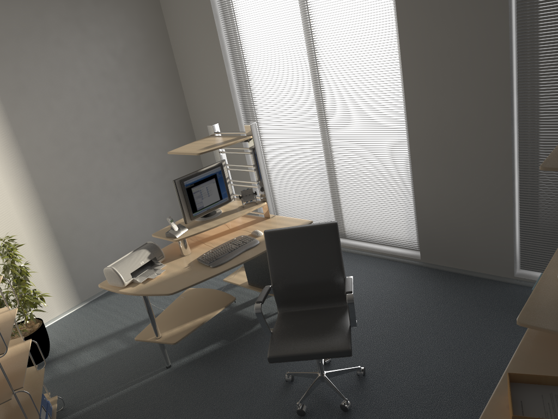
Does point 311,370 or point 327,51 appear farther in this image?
point 327,51

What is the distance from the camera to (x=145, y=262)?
3.65m

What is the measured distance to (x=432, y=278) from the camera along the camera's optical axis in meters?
4.17

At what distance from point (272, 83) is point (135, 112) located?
1.53 meters

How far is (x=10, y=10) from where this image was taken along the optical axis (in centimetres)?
421

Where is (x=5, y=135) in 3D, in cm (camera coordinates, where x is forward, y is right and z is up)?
(428, -243, 66)

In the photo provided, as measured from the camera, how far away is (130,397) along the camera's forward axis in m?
3.50

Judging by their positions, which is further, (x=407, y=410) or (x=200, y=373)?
(x=200, y=373)

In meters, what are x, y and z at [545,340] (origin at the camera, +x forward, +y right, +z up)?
(2.20, 1.21, -0.59)

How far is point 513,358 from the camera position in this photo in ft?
7.00

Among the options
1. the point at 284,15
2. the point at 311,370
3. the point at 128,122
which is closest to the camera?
the point at 311,370

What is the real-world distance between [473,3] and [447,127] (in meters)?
0.90

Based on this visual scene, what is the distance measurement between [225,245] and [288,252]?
2.66 feet

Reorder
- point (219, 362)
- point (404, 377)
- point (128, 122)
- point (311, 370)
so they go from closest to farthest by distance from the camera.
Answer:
point (404, 377) → point (311, 370) → point (219, 362) → point (128, 122)

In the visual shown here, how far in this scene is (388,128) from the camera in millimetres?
4154

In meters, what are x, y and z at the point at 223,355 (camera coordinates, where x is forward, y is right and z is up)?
(3.75, -0.43, -1.13)

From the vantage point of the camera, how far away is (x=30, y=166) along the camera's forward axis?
4.47m

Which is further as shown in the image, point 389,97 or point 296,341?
point 389,97

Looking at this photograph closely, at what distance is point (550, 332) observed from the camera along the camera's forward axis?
202 centimetres

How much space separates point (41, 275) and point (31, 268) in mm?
124

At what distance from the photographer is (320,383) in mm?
3257

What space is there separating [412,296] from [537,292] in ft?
5.74

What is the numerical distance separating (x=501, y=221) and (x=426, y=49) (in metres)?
1.44
